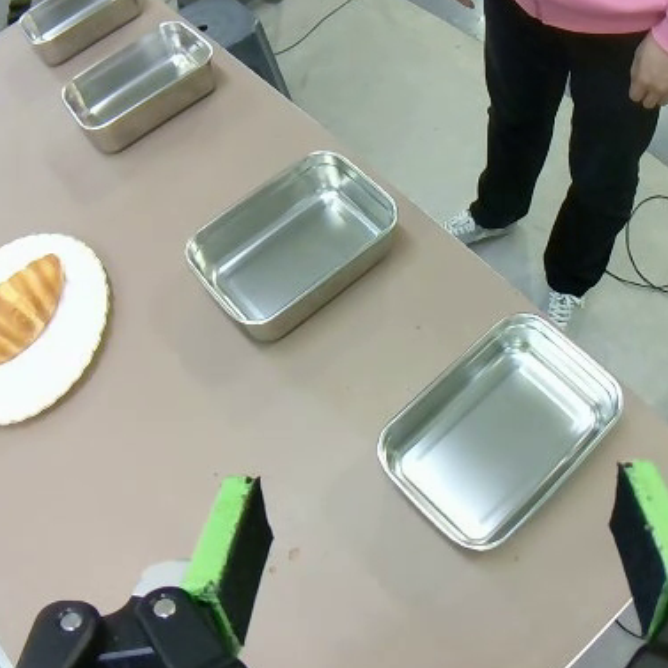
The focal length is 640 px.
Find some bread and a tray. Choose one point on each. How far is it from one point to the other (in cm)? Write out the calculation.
Bread: pixel (18, 310), depth ≈ 56.6 cm
Tray: pixel (502, 429), depth ≈ 54.7 cm
Offset in the image plane ≈ 48.6 cm
Depth offset = 56.6 − 54.7 = 1.9 cm
Total distance = √(offset in the image plane² + depth offset²) = √(48.6² + 1.9²) = 48.6 cm
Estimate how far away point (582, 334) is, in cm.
159.6
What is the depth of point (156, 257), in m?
0.642
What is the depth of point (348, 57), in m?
2.147
